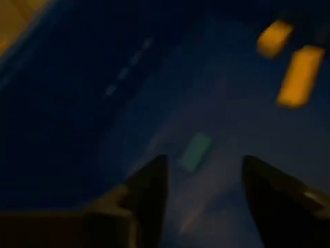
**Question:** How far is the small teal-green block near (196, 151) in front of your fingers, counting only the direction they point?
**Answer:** 21cm.

